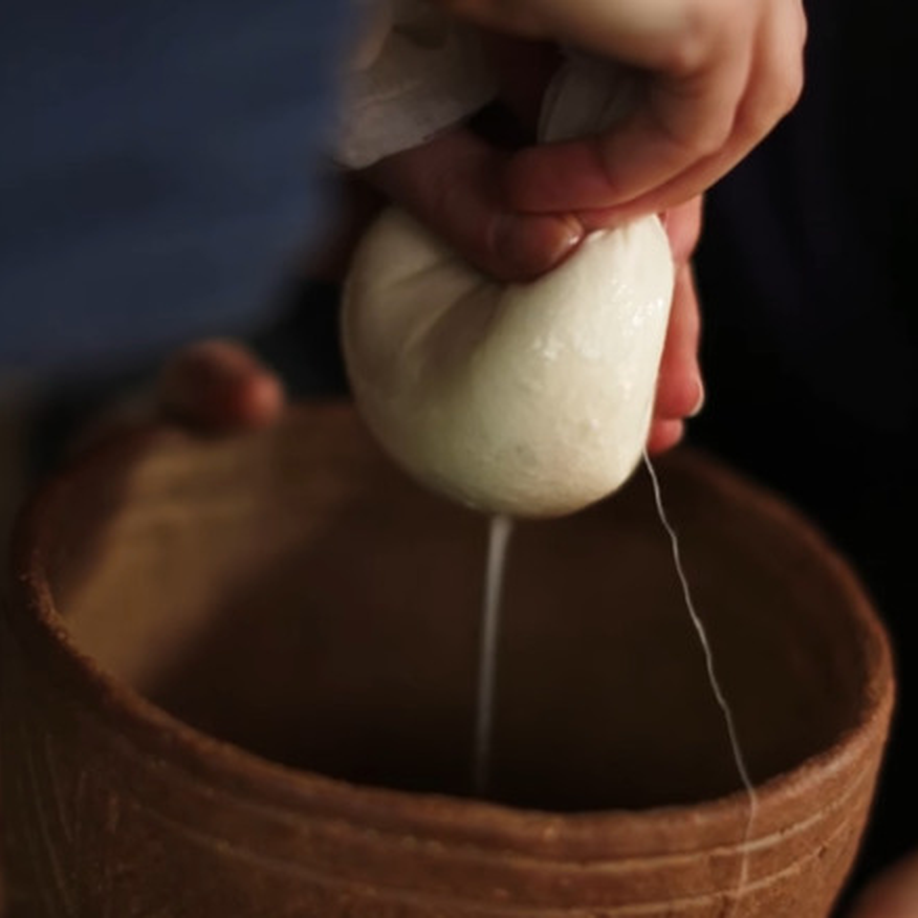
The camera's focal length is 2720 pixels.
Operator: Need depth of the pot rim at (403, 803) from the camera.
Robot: 63.8 cm
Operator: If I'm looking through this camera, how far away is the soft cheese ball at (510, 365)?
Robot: 68.4 cm
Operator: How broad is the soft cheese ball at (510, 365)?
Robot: 7.9 cm
